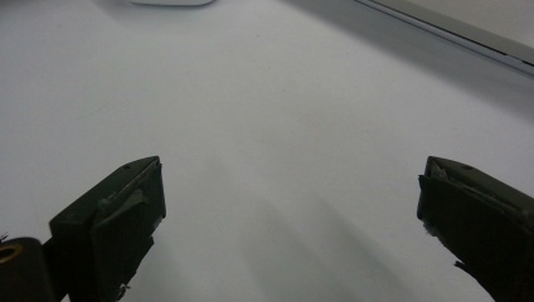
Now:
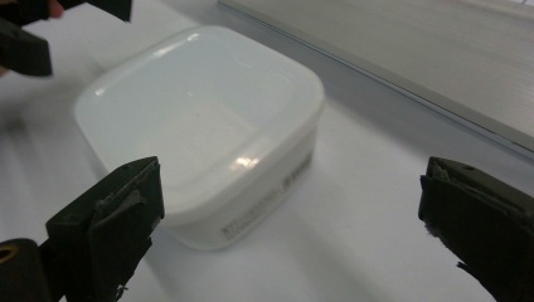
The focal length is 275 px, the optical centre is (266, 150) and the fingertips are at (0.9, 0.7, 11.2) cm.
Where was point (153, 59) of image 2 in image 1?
out of view
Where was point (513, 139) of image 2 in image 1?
[524, 58]
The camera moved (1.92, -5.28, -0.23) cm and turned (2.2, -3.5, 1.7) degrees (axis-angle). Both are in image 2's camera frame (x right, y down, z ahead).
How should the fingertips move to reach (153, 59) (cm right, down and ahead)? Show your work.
Same point in image 1: out of view, so can't triangulate
Depth by eye: about 17.4 cm
Right of the camera = (x - centre x) * depth / focal length = (153 - 266) * 17.4 / 275 = -7.1 cm
Down from the camera = (y - centre y) * depth / focal length = (59 - 150) * 17.4 / 275 = -5.8 cm
Offset = (right, down, depth) - fingertips = (-7.1, -5.8, 17.4) - (0.9, 0.7, 11.2) = (-8.0, -6.5, 6.2) cm
Is that point where the fingertips would close? no
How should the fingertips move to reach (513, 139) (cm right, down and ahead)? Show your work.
Same point in image 1: (524, 58)
Lens distortion: small
Without the rotation = (524, 58) rotated by (-2.2, 3.5, -1.7) degrees = (551, 56)
Disparity in y = 56 - 139 = -83 px
Pixels from centre = 56 - 150 = -94 px
Depth = (focal length * move down - pixels from centre * move ahead) / disparity = (275 * (-5.28) - (-94) * (-0.23)) / (-83) = (-1452 - 21.62) / (-83) = -1473.62 / (-83) = 17.8 cm
Right of the camera: about 16.2 cm
Down from the camera: about -0.8 cm
Offset = (right, down, depth) - fingertips = (16.2, -0.8, 17.8) - (0.9, 0.7, 11.2) = (15.3, -1.5, 6.6) cm
Is that point where the fingertips would close? no
